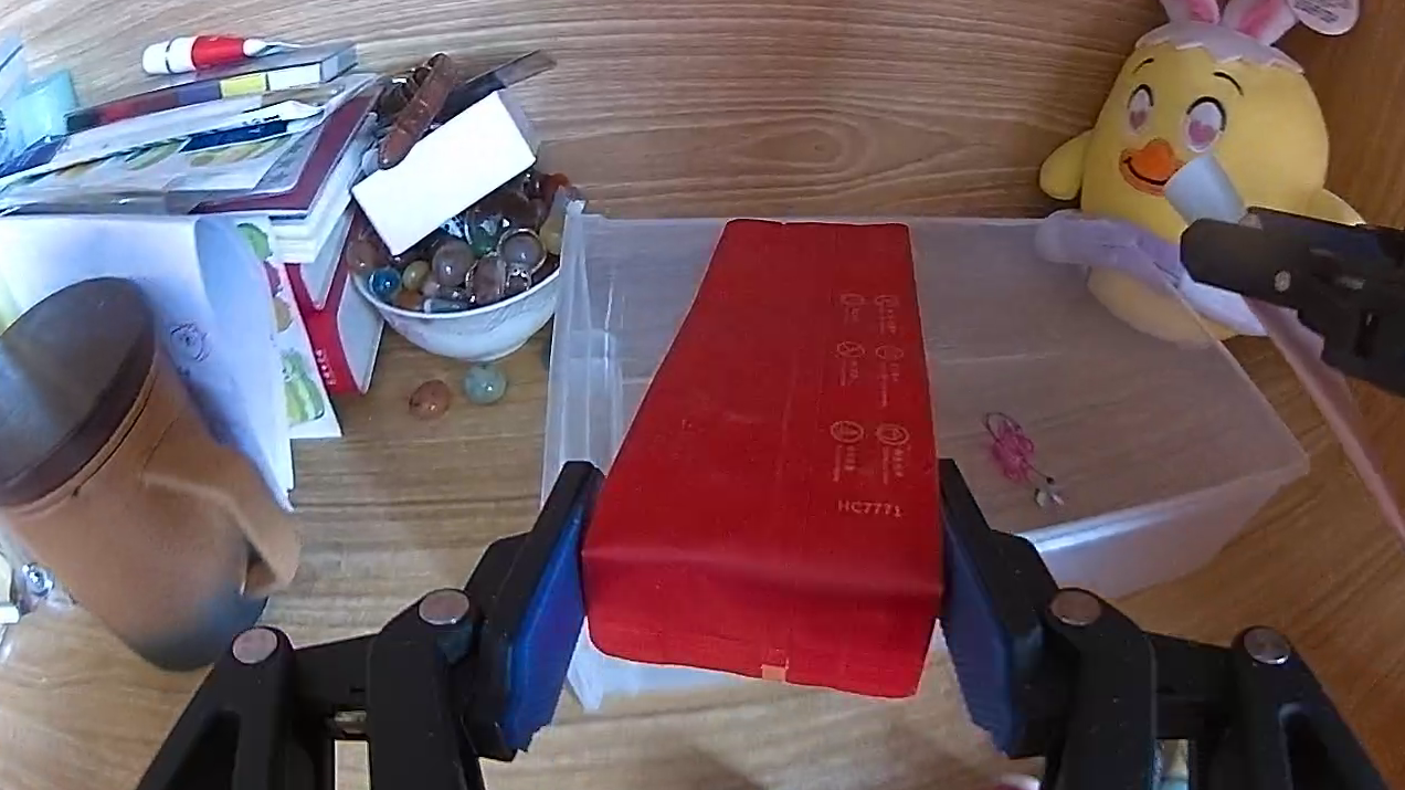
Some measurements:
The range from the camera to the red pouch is 9 centimetres.
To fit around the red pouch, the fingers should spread 5 centimetres.
